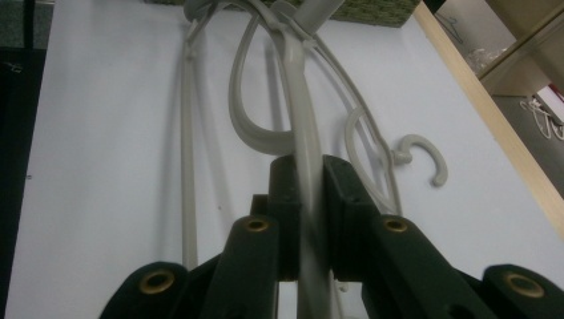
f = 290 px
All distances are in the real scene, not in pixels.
A straight line from the point at column 491, row 200 to the point at column 33, row 83 would be 46.3 centimetres long.
A straight line from the point at column 107, row 81 to the point at column 89, row 60 would be 2.9 centimetres long.
A straight line from the point at column 240, row 141 to the point at column 459, row 134 would be 28.2 centimetres long.
The camera is separated from the point at column 459, row 134 by 36.4 centimetres.
The point at column 240, row 141 has a depth from the camera of 26.4 centimetres.
In this image, the depth of the point at column 519, row 71 is roughly 158.9 centimetres.
Measured from the camera, the point at column 89, row 60 is 25.9 centimetres away.
The point at column 107, row 81 appears at a camera distance of 25.4 centimetres.
